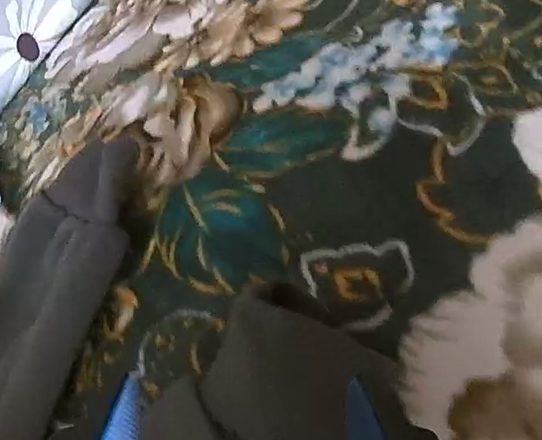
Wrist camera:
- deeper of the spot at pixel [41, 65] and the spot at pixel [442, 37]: The spot at pixel [41, 65]
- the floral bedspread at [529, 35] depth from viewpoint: 9.3 inches
